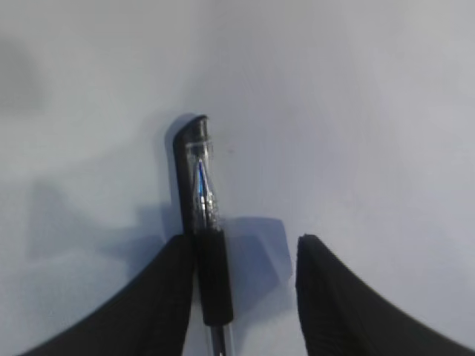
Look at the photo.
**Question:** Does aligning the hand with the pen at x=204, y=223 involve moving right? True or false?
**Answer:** False.

